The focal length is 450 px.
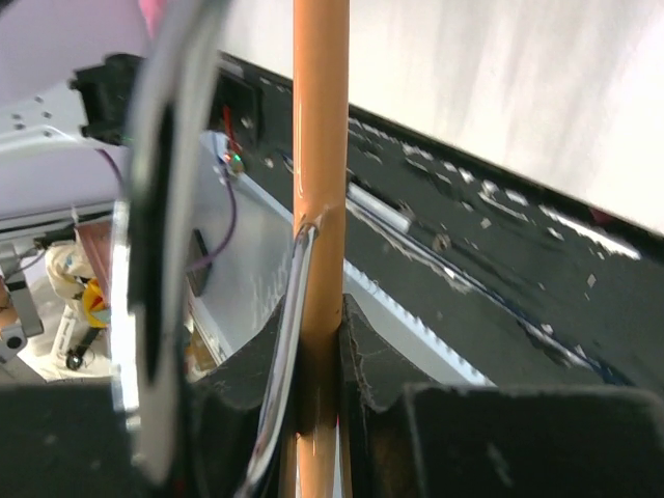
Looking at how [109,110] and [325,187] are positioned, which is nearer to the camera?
[325,187]

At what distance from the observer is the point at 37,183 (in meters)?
0.73

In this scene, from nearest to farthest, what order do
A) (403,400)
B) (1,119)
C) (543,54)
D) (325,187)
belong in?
(403,400) < (325,187) < (543,54) < (1,119)

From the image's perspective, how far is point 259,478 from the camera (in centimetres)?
6.1

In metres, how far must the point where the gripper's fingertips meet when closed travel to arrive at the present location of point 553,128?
0.14

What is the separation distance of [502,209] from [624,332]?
81 mm

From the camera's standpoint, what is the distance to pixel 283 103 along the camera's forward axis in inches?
16.23

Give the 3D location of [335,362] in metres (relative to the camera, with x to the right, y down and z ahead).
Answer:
(0.001, 0.027, 0.107)

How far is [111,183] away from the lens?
79.3cm

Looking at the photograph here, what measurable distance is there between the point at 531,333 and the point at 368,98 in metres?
0.18

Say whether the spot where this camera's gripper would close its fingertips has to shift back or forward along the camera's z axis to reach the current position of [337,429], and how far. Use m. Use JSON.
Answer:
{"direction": "back", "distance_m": 0.040}

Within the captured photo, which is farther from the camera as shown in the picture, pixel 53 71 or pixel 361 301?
pixel 53 71

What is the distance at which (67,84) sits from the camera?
0.43 meters

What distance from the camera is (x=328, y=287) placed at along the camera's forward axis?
0.10m

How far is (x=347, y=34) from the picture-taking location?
90 millimetres

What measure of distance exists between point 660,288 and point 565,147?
7.1cm

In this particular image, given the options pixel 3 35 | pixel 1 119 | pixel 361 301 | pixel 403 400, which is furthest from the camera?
pixel 3 35

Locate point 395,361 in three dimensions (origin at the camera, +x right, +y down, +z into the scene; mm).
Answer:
(13, 22, 89)

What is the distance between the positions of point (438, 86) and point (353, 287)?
0.18 m

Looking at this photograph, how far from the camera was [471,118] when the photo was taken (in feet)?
0.80

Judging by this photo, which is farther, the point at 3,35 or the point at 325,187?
the point at 3,35

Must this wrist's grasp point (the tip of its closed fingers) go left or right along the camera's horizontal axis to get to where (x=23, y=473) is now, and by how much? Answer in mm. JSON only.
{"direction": "left", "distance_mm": 16}

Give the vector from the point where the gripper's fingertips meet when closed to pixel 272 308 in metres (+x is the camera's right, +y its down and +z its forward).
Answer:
(-0.070, 0.057, 0.407)

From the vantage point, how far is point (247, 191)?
53.5 centimetres

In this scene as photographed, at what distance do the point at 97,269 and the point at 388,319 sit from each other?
647 mm

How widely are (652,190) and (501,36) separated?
0.325 feet

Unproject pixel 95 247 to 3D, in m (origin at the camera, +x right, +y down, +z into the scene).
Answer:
(-0.428, -0.003, 0.800)
